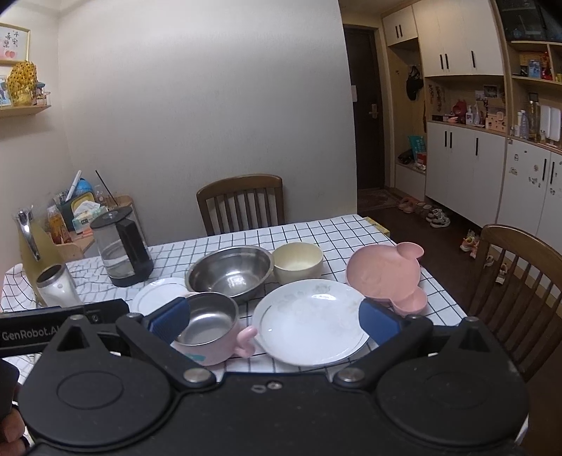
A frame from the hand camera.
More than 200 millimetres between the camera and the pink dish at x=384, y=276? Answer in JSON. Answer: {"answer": true}
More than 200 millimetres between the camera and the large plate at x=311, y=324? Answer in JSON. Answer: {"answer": true}
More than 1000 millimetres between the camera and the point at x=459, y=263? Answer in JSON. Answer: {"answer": true}
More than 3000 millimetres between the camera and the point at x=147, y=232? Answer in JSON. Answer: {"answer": false}
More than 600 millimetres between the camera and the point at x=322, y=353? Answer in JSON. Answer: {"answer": false}
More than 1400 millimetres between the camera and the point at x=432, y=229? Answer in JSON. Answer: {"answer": true}
